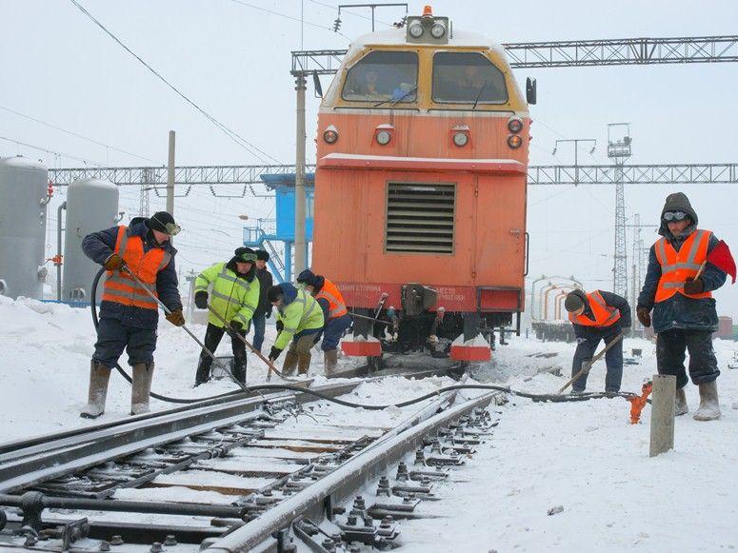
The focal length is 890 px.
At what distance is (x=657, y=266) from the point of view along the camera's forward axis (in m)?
7.05

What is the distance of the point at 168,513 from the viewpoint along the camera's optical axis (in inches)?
131

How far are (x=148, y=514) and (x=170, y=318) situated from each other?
344 cm

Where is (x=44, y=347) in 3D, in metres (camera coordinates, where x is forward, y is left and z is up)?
(9.34, 3.40, -0.75)

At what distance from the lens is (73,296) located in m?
23.0

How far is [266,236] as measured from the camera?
39.2m

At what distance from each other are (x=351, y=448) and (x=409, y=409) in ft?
7.40

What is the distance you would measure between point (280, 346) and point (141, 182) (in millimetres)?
42710

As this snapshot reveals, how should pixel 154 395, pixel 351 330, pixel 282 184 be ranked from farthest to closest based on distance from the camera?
pixel 282 184
pixel 351 330
pixel 154 395

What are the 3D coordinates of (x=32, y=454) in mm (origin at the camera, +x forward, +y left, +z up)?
(4250, 1601, -848)

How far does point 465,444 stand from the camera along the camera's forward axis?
18.2 ft

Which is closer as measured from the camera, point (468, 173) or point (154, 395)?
point (154, 395)

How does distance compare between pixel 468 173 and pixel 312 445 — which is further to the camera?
pixel 468 173

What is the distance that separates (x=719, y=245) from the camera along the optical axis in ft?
21.8

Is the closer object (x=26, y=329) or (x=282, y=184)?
(x=26, y=329)

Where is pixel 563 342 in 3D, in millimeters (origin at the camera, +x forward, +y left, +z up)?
(40167, -8721, -2949)

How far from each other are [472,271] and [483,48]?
2.85 meters

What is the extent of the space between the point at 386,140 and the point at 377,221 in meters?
1.02

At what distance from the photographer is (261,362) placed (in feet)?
41.1

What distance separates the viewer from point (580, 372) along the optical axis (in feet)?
30.3

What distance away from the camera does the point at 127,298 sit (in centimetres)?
667

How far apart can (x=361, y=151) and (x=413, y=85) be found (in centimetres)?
113

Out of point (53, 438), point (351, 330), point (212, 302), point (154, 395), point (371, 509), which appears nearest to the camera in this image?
point (371, 509)
